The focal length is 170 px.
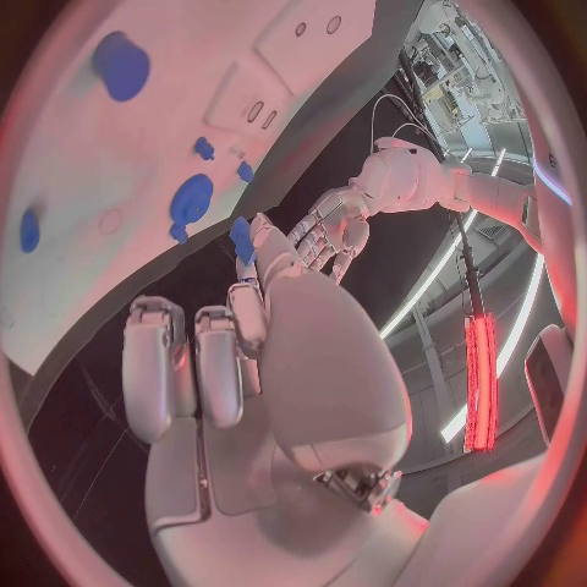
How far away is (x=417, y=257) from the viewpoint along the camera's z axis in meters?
1.063

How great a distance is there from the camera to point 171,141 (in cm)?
9.4

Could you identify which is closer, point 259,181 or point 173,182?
point 173,182

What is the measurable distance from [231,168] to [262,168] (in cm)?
10.5

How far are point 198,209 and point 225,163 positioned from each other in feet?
0.207

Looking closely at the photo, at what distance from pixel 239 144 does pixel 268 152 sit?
0.098 meters

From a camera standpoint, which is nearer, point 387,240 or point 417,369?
point 387,240

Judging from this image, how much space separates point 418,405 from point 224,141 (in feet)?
10.367

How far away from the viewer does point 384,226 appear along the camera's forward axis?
98.1cm

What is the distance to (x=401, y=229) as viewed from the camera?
0.983m

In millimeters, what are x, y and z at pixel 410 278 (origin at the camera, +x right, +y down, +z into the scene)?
(994, -95, 1123)

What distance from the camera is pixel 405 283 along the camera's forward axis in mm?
1137

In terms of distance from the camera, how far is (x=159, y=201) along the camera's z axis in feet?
0.430

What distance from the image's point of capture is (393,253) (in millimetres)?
1049

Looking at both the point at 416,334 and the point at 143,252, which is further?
the point at 416,334

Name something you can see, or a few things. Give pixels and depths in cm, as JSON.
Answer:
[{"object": "blue gear", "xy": [190, 199], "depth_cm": 15.9}]

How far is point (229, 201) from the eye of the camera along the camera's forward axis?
0.942 feet

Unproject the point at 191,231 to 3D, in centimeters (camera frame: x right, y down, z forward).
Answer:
(-16.3, -8.2, 24.3)
